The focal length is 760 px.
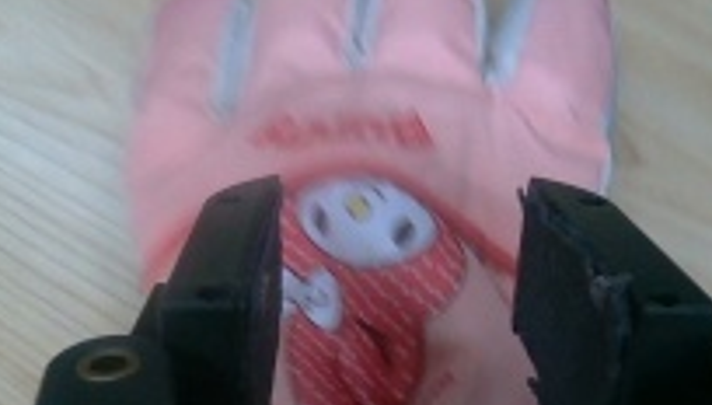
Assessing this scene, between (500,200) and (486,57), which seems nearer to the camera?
(500,200)

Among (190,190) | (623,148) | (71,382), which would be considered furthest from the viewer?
(623,148)

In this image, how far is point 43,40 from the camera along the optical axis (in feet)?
0.634

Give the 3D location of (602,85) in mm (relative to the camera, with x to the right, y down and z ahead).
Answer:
(50, -24, 158)

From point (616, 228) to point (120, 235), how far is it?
119 millimetres

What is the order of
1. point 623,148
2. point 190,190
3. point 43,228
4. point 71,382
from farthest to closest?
point 623,148 > point 43,228 > point 190,190 > point 71,382

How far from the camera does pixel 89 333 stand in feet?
0.531

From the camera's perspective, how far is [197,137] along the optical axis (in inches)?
5.90

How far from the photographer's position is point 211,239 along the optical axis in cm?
8.6

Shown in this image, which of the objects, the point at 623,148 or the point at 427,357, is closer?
the point at 427,357

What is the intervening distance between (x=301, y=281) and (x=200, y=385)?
0.203 feet

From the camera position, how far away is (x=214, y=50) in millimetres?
165

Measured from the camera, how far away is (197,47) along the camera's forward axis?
166 millimetres

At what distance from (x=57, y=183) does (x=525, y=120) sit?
0.107m

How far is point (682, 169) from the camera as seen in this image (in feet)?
0.677

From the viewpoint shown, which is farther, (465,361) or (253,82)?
(253,82)

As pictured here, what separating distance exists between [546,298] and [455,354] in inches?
1.24

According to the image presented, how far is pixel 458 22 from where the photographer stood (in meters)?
0.160

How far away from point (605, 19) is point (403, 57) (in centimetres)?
5.5

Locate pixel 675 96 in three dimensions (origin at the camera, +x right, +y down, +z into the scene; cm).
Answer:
(9.0, -3.0, 21.7)

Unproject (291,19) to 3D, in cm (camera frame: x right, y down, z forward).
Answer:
(-1.4, -3.9, 16.3)

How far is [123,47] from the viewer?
0.196 meters

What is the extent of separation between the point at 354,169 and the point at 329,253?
0.016m
